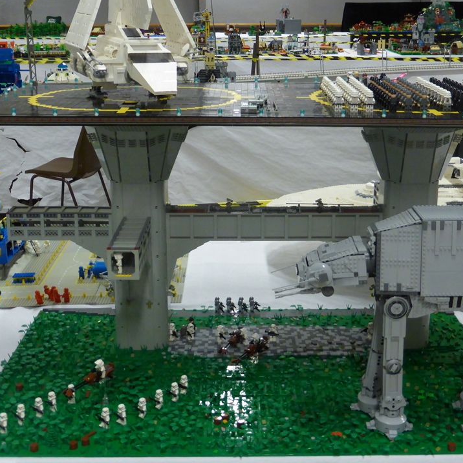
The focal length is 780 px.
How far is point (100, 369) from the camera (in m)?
1.632
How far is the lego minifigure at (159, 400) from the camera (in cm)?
166.0
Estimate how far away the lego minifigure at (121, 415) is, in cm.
160.1
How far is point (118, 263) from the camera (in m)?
1.630
